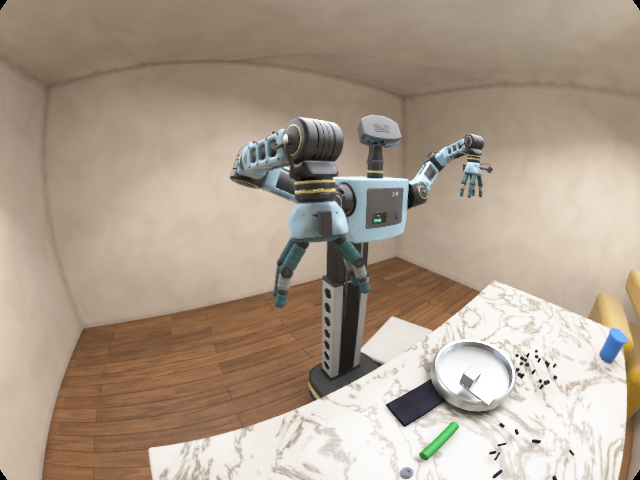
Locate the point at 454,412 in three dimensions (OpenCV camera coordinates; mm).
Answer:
(408, 523, 504)

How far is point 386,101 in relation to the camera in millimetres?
2937

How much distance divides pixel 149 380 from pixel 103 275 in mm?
1207

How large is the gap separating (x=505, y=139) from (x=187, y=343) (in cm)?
390.1

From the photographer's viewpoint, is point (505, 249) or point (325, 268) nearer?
point (505, 249)

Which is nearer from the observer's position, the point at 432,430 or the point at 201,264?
the point at 432,430

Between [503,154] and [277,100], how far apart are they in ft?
8.551

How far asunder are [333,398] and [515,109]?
3.097m

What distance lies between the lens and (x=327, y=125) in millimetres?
299

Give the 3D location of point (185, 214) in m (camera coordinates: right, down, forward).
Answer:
(-1.307, -0.248, 2.048)

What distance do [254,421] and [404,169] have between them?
3.582m

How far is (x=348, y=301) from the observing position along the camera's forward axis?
1.122 m

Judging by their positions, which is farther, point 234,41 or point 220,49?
point 220,49

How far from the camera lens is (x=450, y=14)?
908 mm

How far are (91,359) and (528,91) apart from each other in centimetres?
515.4

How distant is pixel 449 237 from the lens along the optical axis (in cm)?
290.6

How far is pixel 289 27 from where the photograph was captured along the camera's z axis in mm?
1318

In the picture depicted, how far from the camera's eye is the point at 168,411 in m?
1.065

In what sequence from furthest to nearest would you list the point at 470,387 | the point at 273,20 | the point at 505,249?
the point at 505,249 → the point at 273,20 → the point at 470,387

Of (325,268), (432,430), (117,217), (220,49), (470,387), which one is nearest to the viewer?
(432,430)

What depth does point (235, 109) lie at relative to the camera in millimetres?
2017

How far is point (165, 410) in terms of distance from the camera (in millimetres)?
1065

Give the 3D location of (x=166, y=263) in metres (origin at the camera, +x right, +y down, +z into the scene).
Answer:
(-1.549, 0.237, 2.046)
